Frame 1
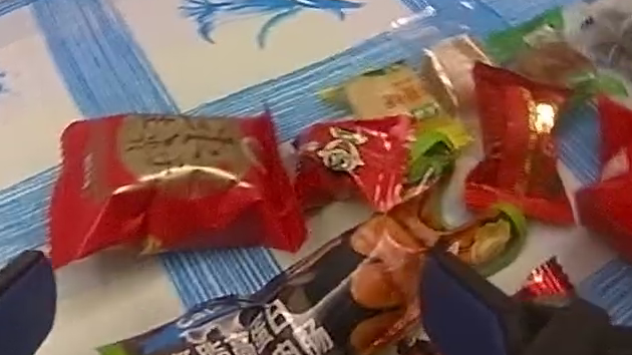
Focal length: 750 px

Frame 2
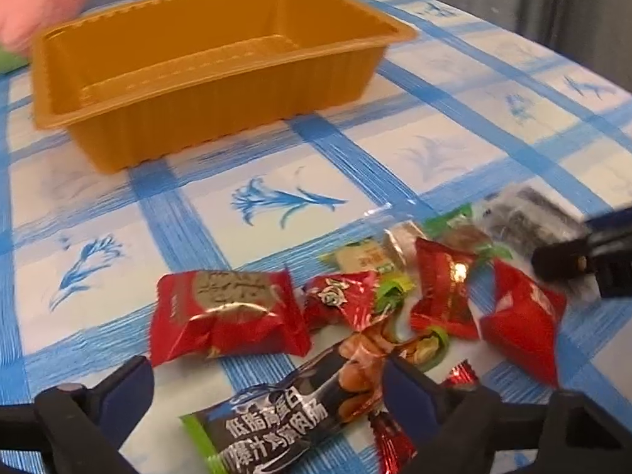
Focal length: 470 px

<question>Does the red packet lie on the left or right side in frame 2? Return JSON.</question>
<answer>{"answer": "left"}</answer>
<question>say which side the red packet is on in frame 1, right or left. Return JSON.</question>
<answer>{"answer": "left"}</answer>
